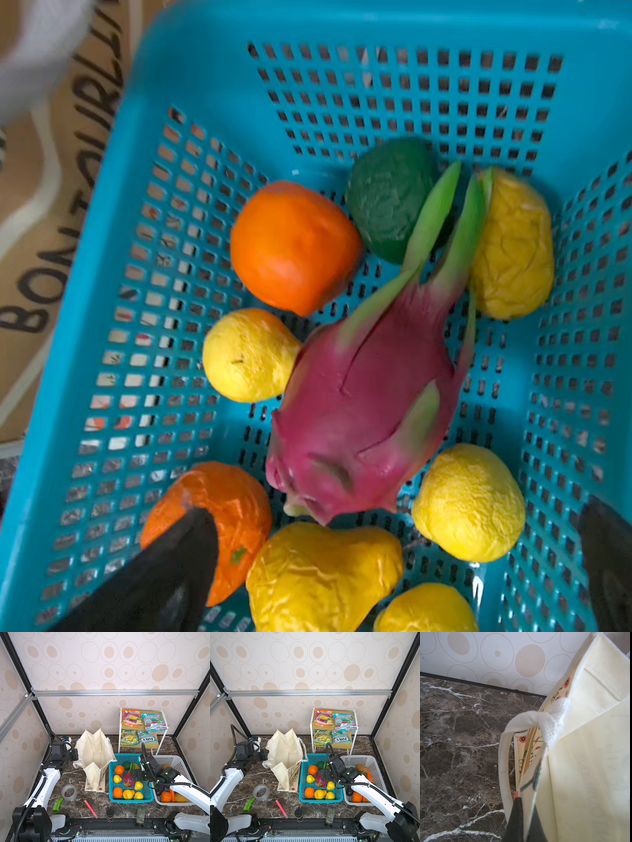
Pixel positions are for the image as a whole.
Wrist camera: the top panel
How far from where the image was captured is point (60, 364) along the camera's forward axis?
206 mm

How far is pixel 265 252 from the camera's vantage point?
8.34 inches

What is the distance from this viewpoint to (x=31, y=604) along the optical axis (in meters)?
0.20

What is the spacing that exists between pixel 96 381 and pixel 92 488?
51 millimetres

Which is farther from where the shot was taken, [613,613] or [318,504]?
[318,504]

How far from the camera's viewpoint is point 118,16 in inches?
9.04

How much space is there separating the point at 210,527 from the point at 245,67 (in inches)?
8.70

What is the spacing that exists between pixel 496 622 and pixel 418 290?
7.26 inches

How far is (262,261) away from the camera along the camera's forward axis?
214 mm

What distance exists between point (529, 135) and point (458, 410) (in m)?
0.16

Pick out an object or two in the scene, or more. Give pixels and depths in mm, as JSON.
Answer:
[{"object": "pink dragon fruit", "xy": [367, 398], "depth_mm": 163}]

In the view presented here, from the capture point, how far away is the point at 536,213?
0.590ft

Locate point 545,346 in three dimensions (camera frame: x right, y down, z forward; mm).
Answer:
(130, 16, 188)

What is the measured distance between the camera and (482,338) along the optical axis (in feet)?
0.74

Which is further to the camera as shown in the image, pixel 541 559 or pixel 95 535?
pixel 95 535

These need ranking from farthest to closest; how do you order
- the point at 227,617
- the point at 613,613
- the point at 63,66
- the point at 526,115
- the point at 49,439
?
1. the point at 227,617
2. the point at 49,439
3. the point at 526,115
4. the point at 63,66
5. the point at 613,613

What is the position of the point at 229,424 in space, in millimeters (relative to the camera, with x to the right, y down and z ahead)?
(-56, 71, 282)

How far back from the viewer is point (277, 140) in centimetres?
26.9
